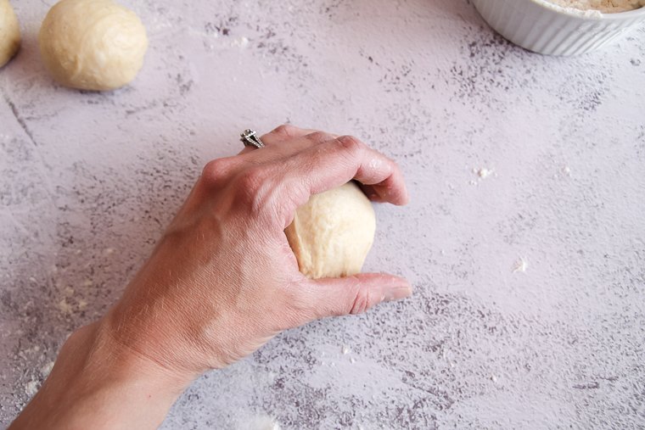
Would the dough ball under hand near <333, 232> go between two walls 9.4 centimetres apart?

yep

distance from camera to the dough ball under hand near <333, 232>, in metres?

The camera is 0.450 metres from the dough ball under hand near <333, 232>.

